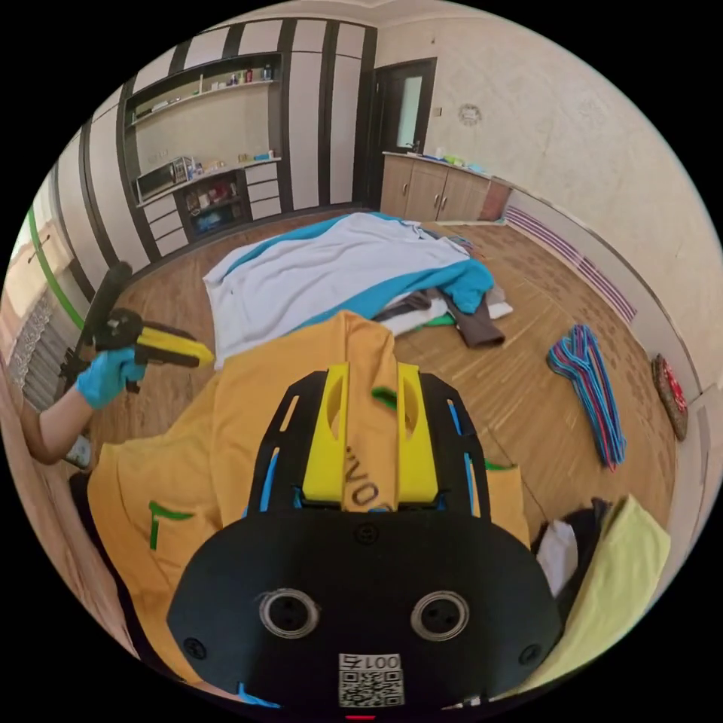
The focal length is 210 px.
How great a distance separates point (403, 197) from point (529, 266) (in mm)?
1470

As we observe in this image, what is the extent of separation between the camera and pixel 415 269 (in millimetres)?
461

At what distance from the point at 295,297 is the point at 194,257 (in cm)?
260.1

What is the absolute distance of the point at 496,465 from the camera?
0.952 feet

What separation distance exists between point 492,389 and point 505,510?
0.772ft

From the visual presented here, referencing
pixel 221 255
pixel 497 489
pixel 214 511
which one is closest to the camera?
pixel 214 511

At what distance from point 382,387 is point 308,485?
0.894 ft

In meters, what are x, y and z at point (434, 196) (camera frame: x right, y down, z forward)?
(0.622, -1.477, 1.420)

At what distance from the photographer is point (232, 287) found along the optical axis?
0.48 meters

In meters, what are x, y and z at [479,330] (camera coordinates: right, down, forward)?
(0.263, -0.082, 0.432)

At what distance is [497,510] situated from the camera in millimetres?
234

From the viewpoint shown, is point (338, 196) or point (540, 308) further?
point (338, 196)

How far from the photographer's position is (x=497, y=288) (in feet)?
1.82

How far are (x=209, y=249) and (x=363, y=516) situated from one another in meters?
3.01

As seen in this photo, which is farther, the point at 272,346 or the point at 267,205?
the point at 267,205

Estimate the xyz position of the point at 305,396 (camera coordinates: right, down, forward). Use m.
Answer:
(-0.026, 0.013, 0.093)

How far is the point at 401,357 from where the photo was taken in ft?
1.34

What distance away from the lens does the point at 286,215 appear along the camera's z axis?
2318mm

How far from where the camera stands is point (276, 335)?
15.52 inches

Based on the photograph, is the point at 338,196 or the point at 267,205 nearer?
the point at 267,205

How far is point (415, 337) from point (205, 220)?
3.04 m

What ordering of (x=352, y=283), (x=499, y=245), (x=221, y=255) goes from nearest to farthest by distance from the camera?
1. (x=352, y=283)
2. (x=499, y=245)
3. (x=221, y=255)

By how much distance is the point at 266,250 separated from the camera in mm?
528
